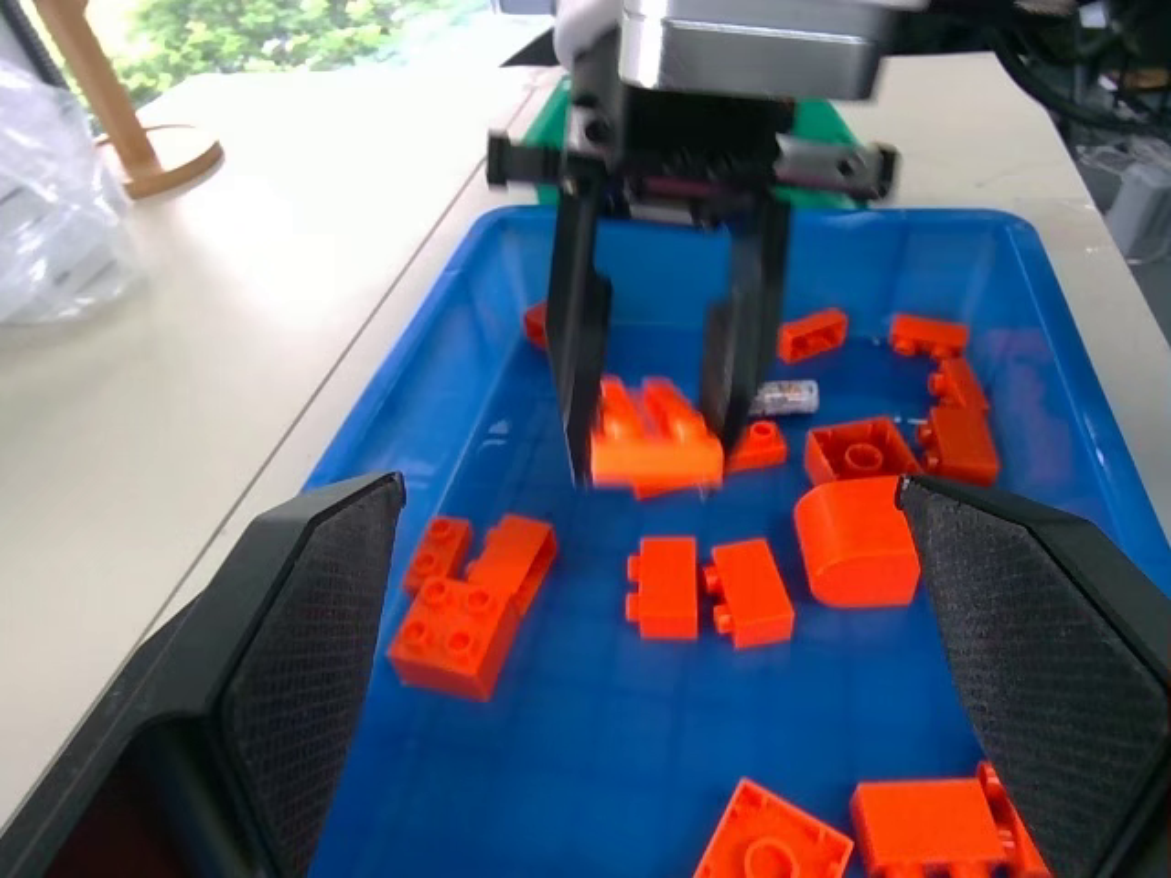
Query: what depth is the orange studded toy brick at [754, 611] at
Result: 21.5 centimetres
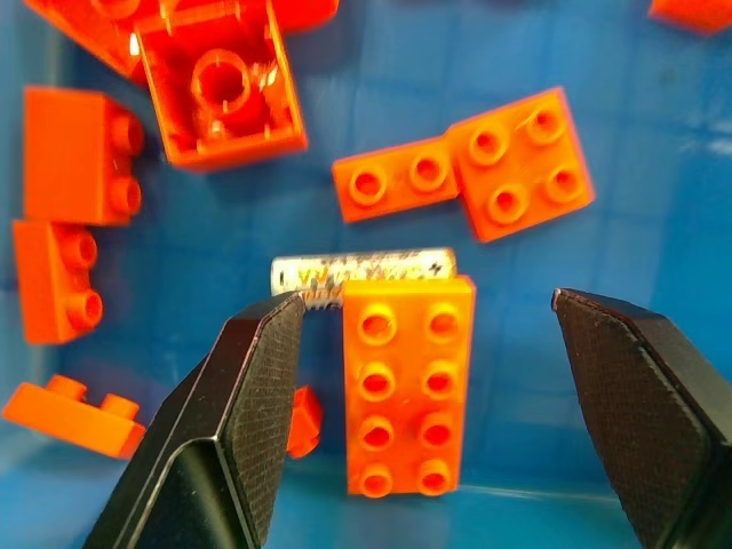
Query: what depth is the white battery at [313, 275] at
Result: 11.6 centimetres
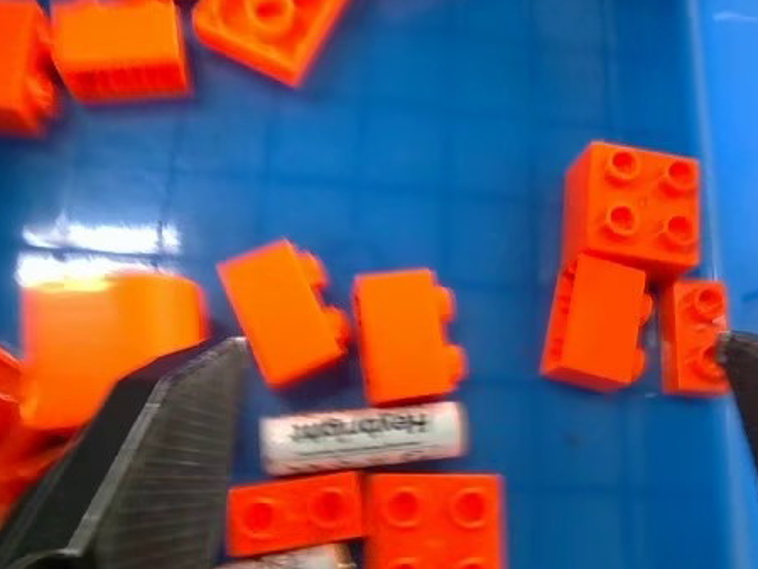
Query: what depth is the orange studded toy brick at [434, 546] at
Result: 14.3 centimetres
